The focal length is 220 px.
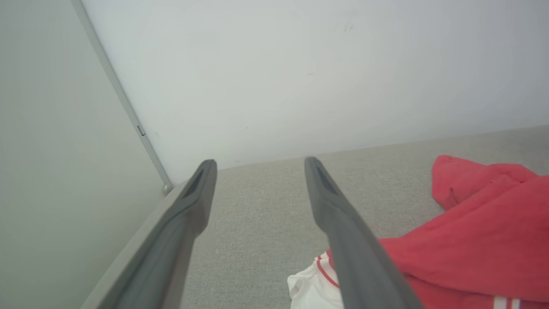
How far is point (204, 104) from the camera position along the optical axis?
0.67m

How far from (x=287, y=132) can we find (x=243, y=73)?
214 millimetres

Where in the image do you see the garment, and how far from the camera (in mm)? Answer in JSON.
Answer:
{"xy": [482, 246], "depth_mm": 195}

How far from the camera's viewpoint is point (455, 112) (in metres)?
0.59

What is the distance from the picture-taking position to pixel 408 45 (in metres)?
0.54

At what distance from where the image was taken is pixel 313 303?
0.23 metres

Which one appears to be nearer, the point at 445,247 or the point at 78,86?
the point at 445,247

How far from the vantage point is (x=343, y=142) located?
0.67 metres

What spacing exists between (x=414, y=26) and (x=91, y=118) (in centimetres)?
84.1

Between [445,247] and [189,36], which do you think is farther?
[189,36]

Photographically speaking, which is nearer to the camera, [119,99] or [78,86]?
[78,86]

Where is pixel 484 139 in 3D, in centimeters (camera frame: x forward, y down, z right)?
(42.7, -3.0, 41.6)

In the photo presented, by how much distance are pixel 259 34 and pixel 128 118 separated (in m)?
0.48

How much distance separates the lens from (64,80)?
49.0 cm

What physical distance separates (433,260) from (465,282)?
0.03 m

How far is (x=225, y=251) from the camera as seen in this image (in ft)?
1.05

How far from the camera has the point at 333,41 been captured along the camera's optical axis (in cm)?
55.0

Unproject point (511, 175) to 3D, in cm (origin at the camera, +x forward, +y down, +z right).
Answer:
(24.2, 2.4, 26.9)
